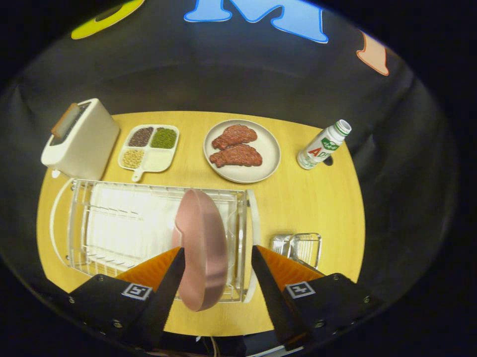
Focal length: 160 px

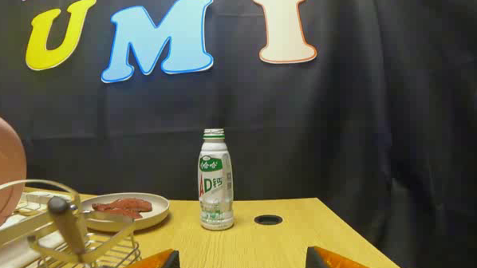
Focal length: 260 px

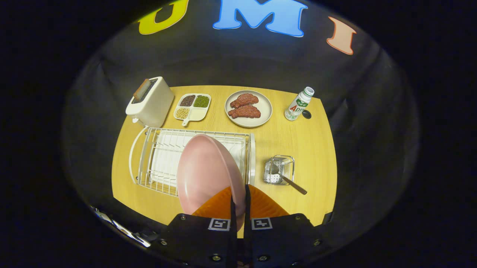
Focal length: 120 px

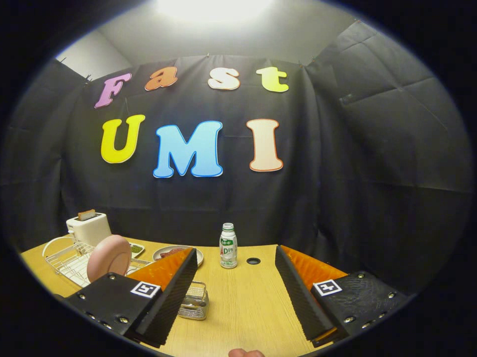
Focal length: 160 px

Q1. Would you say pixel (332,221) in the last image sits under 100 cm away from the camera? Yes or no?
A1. yes

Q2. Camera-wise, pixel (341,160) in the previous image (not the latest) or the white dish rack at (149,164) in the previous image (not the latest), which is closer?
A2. white dish rack at (149,164) in the previous image (not the latest)

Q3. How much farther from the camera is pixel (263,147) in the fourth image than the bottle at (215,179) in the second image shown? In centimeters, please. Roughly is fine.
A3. 33

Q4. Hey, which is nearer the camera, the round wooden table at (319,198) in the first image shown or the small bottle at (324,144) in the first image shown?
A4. small bottle

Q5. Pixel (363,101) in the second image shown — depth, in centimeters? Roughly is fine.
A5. 67

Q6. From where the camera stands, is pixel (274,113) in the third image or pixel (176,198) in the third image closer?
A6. pixel (176,198) in the third image

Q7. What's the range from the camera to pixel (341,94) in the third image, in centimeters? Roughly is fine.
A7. 54

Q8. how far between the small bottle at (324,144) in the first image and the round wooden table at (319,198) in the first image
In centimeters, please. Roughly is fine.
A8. 17

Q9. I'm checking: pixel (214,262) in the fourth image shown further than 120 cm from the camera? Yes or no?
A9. no

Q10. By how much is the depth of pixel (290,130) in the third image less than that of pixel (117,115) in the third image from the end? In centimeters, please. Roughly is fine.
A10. 18

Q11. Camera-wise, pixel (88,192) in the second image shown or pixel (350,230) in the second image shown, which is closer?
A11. pixel (350,230) in the second image shown

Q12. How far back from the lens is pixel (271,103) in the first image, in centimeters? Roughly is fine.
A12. 48

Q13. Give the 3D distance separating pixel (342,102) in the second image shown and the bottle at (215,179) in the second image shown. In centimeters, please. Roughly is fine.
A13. 45

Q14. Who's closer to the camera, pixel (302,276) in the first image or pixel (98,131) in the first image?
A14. pixel (302,276) in the first image

